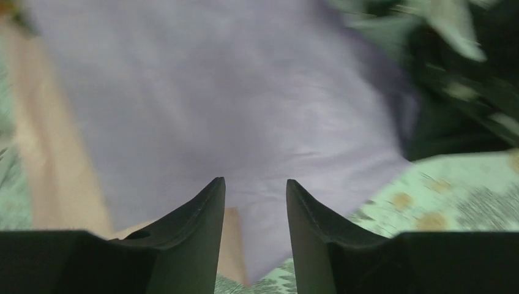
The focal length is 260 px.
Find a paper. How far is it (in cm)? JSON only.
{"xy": [245, 104], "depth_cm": 26.2}
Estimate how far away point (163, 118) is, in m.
0.28
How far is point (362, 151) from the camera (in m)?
0.25
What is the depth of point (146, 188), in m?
0.31
